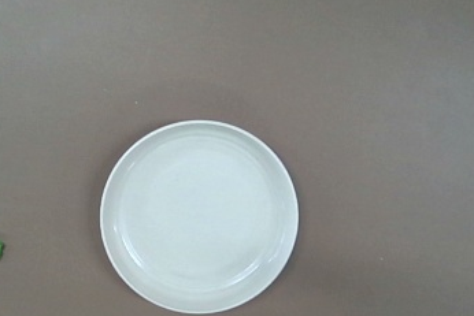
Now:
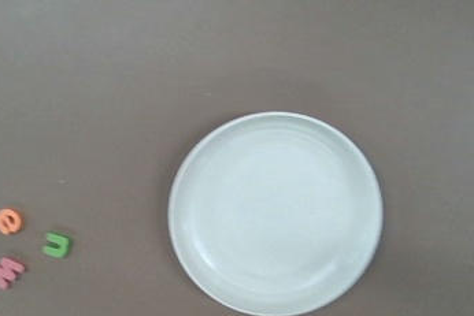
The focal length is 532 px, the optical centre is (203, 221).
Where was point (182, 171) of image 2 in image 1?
[112, 176]
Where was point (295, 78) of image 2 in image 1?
[217, 89]
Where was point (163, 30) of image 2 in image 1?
[92, 42]
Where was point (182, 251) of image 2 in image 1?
[114, 252]
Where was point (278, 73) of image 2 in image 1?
[202, 84]
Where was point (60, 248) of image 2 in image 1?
out of view
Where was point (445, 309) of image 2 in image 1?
[359, 303]
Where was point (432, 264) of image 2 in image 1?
[345, 261]
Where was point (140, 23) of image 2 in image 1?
[70, 35]
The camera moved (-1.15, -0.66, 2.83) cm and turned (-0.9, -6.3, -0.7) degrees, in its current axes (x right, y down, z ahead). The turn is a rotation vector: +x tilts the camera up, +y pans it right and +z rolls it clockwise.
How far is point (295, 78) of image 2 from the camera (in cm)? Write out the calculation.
Match in image 1: (217, 89)
Lens distortion: small
With the camera's turn undone = (217, 89) rotated by (0.9, 6.3, 0.7) degrees = (278, 79)
Shift in x = 278 - 295 = -17 px
Pixels from centre = 278 - 203 = 75 px
Depth = (focal length * move right - pixels from centre * move ahead) / shift = (532 * (-1.15) - 75 * 2.83) / (-17) = (-611.8 - 212.25) / (-17) = -824.05 / (-17) = 48.5 cm
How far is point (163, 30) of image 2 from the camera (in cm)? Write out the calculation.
Match in image 1: (92, 42)
Lens distortion: small
With the camera's turn undone = (92, 42) rotated by (0.9, 6.3, 0.7) degrees = (154, 35)
Shift in x = 154 - 163 = -9 px, too small to triangulate
Depth: about 49.5 cm
